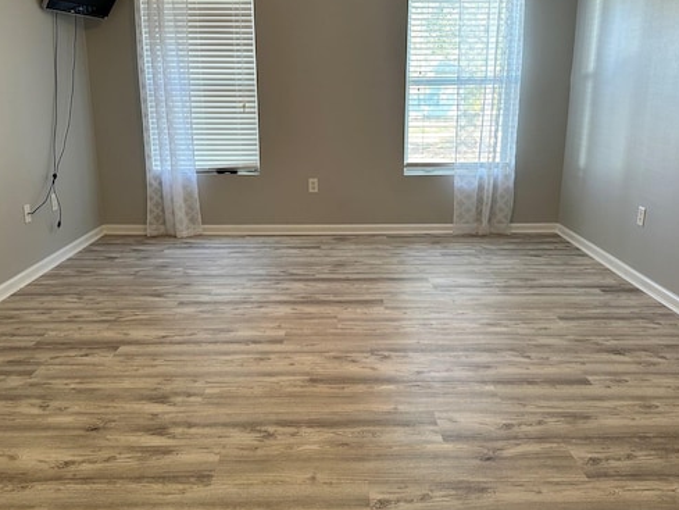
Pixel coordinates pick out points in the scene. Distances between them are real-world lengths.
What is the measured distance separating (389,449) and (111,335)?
1627mm

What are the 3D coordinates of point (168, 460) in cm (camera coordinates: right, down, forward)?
(-56, 68, 190)

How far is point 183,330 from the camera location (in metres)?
2.94

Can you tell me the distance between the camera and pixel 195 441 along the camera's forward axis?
2.00 metres

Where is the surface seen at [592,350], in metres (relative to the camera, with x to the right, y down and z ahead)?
(1.18, 0.45, 2.68)

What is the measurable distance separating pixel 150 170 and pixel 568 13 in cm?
354

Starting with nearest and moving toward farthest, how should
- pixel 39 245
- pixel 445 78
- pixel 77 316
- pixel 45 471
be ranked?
1. pixel 45 471
2. pixel 77 316
3. pixel 39 245
4. pixel 445 78

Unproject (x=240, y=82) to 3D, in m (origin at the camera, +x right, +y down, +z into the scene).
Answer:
(-0.79, -1.38, 4.55)

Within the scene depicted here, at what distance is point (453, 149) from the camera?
4.69m

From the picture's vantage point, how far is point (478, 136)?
4593 mm

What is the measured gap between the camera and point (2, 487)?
69.6 inches

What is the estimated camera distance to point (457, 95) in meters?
4.53

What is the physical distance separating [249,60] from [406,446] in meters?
3.49

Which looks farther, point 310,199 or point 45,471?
point 310,199

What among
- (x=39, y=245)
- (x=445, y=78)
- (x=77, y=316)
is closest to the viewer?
(x=77, y=316)

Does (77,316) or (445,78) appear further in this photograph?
(445,78)

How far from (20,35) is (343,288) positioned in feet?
8.43

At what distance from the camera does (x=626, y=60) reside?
371 cm

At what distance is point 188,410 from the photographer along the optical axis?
2194mm

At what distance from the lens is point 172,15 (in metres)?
4.34

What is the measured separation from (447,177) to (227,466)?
3432 mm

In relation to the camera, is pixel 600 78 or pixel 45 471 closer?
pixel 45 471

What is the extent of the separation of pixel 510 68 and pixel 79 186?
3469 millimetres
